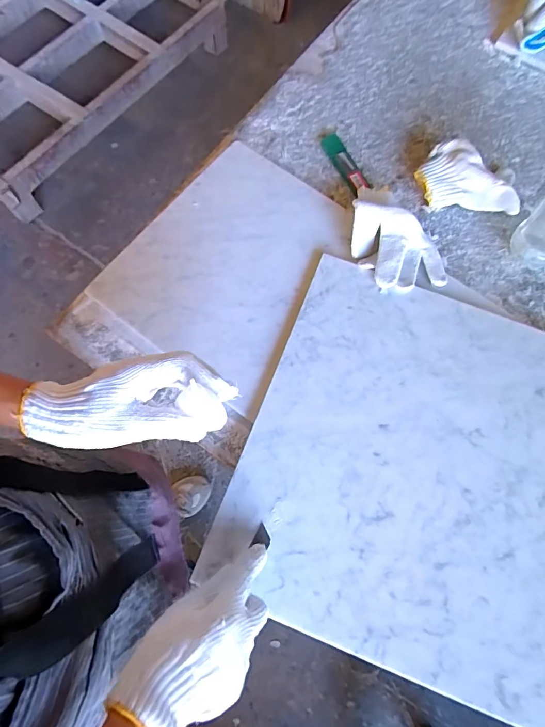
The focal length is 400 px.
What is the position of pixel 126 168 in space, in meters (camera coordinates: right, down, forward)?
(-0.574, -0.764, 1.588)

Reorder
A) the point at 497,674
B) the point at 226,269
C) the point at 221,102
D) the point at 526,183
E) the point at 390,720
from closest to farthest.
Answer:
the point at 497,674 < the point at 226,269 < the point at 526,183 < the point at 390,720 < the point at 221,102

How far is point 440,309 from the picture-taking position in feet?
1.611

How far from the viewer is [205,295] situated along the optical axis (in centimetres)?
50.1

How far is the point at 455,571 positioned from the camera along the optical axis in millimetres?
408

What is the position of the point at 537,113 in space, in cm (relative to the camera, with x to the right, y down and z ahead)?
(40.2, -37.9, 61.5)

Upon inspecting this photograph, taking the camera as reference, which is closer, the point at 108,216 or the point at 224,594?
the point at 224,594

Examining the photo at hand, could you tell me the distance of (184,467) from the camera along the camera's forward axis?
3.913 feet

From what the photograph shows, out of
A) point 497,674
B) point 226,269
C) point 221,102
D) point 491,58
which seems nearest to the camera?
point 497,674

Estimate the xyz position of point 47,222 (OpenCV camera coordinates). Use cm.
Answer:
(-83.0, -51.8, 149.1)

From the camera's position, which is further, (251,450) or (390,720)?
(390,720)

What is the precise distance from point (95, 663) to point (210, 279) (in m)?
0.403

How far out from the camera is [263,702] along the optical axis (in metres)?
1.019

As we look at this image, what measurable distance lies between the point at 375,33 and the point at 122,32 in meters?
1.392

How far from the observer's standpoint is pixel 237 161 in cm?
56.7

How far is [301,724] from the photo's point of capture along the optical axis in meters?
1.016

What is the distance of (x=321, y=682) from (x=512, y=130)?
1.272 m

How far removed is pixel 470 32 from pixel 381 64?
6.76 inches

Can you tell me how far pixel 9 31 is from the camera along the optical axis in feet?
5.436

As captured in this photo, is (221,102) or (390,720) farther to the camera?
(221,102)

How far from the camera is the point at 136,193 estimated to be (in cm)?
152.2

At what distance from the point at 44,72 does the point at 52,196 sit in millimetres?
519

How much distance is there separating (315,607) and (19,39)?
2.355m
